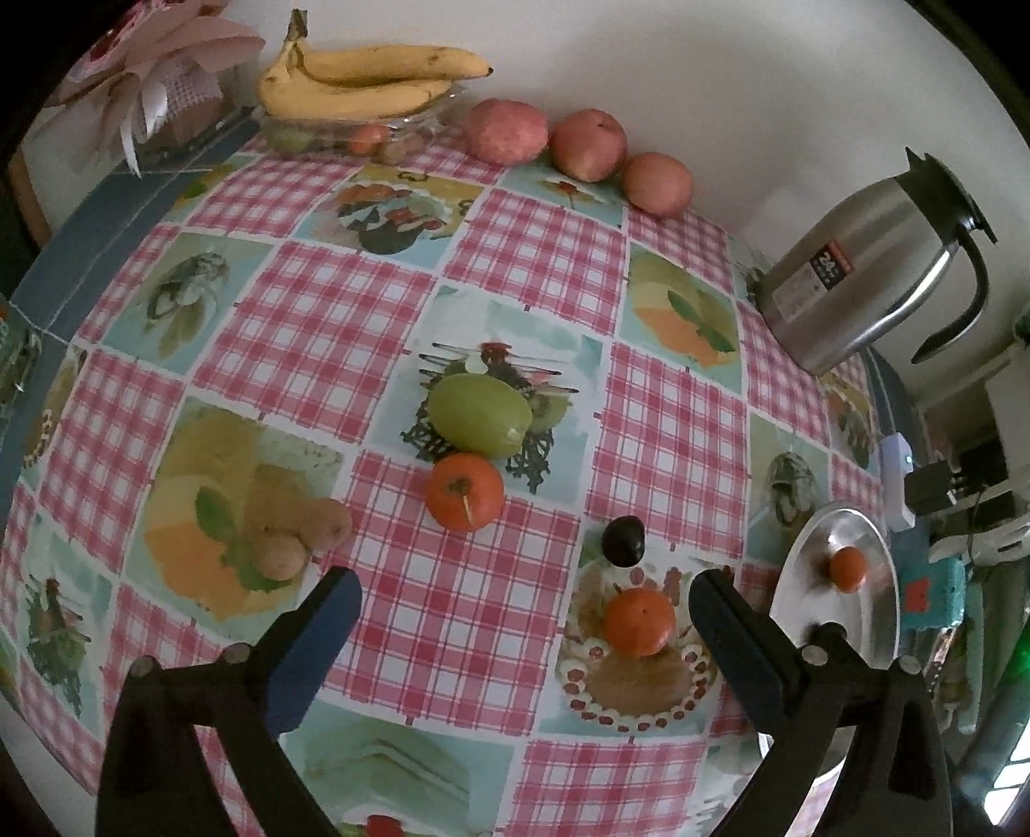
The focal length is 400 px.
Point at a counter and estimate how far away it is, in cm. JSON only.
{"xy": [309, 335], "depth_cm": 20.3}
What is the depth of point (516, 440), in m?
0.19
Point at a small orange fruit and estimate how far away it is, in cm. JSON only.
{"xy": [465, 491], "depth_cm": 16.8}
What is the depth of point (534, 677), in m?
0.18
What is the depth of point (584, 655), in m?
0.19
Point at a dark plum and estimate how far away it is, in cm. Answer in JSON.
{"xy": [623, 541], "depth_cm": 19.2}
